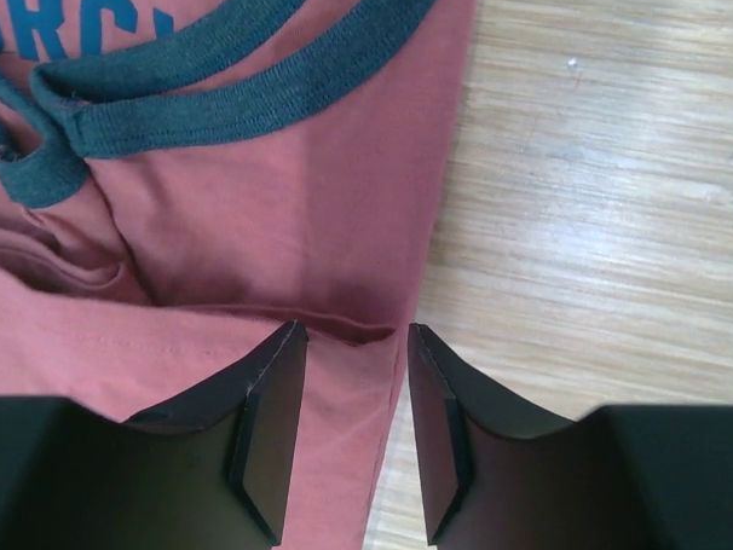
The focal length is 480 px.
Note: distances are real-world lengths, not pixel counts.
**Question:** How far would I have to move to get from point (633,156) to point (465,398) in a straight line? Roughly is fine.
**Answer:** It comes to 10 cm.

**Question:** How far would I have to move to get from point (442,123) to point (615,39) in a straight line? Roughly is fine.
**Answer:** It comes to 5 cm.

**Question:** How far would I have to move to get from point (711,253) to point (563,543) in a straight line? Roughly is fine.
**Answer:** It comes to 14 cm.

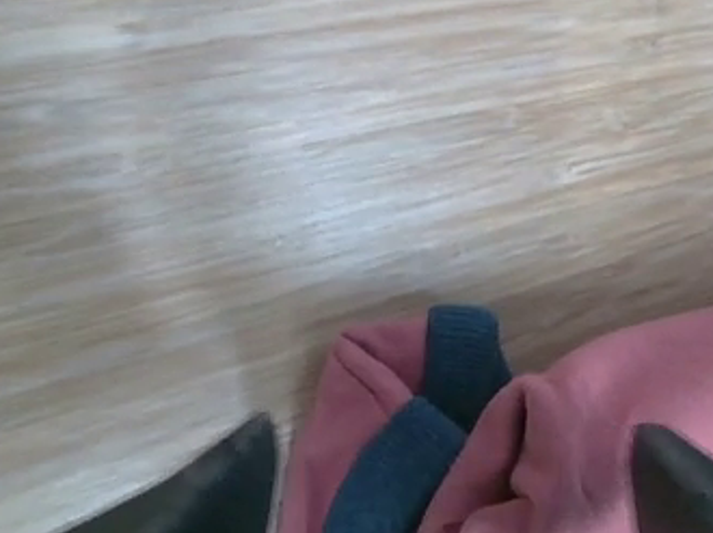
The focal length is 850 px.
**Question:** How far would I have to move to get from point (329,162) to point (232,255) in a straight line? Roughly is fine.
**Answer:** It comes to 3 cm.

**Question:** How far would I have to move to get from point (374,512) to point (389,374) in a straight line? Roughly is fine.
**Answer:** It comes to 3 cm.

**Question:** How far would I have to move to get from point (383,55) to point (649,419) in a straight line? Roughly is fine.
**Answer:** It comes to 9 cm.

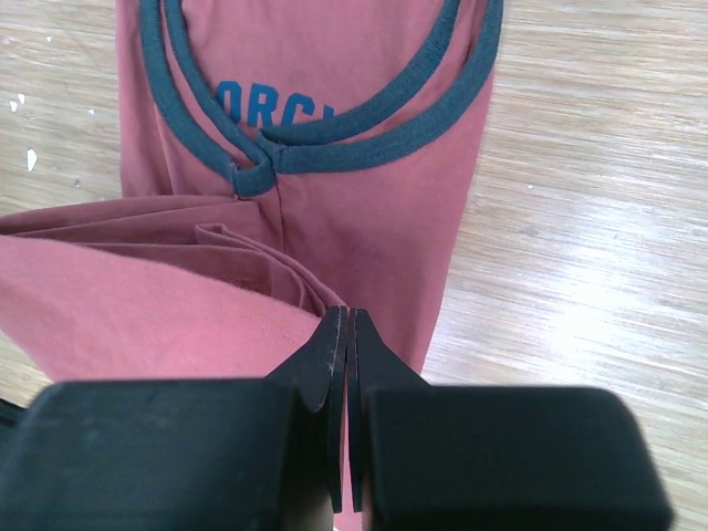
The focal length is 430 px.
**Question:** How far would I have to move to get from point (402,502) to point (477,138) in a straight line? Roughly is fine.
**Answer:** It comes to 24 cm.

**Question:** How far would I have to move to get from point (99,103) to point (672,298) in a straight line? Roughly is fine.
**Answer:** It comes to 39 cm.

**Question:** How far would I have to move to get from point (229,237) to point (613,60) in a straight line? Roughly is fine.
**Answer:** It comes to 22 cm.

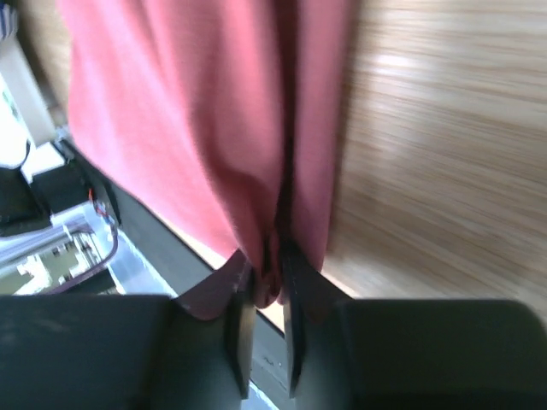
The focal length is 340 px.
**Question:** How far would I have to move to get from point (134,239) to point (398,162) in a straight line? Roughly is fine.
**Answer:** It comes to 41 cm.

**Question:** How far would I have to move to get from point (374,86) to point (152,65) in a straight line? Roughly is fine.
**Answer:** It comes to 11 cm.

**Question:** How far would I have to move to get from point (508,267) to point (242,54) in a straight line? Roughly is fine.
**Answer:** It comes to 10 cm.

